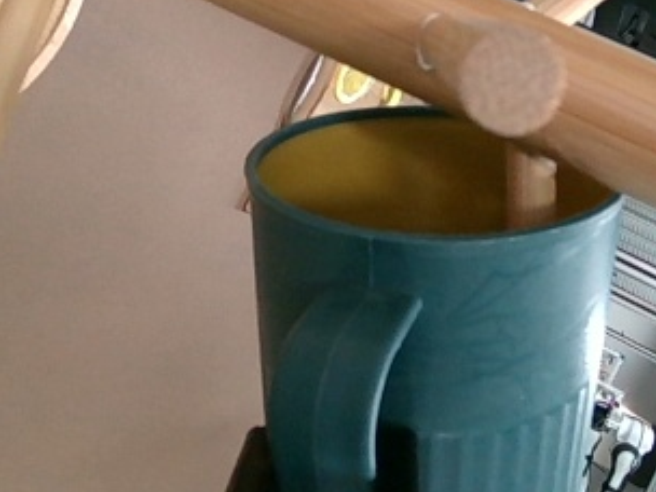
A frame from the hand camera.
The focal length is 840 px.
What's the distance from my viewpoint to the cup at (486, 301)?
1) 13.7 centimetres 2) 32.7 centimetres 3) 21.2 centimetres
1
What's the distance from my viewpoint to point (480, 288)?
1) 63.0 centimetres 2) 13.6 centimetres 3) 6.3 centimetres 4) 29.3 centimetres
2
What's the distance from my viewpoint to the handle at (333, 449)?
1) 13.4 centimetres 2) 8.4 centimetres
1
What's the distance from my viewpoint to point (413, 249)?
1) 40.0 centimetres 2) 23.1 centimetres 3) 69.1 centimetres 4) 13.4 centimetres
4
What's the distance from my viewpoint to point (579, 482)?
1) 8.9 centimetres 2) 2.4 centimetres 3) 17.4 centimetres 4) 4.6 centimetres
3
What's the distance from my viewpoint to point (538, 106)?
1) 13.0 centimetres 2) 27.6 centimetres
1
